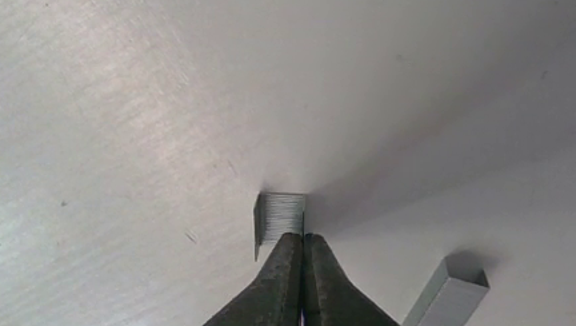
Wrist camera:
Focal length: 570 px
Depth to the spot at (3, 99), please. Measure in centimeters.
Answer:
Approximately 14.0 cm
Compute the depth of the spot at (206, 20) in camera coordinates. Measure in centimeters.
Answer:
Approximately 12.6 cm
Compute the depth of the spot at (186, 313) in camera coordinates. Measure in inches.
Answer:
Approximately 6.8 in
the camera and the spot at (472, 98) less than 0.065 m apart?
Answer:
No
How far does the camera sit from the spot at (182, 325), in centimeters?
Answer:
Approximately 17.7 cm
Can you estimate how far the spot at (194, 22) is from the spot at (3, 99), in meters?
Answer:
Approximately 0.052 m
